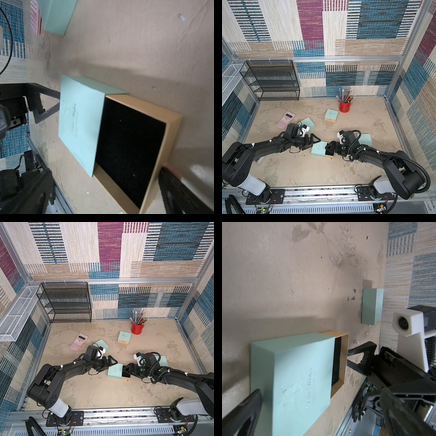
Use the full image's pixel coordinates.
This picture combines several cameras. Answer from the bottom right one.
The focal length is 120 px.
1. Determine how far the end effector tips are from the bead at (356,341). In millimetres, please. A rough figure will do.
~235 millimetres
